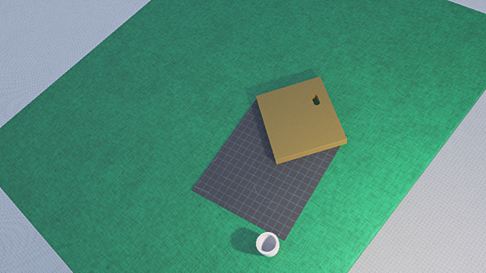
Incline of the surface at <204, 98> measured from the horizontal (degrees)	0 deg
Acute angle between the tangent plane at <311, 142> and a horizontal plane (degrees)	0 deg
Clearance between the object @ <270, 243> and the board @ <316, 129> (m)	0.18 m
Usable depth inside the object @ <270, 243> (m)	0.04 m
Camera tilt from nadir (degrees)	35 deg
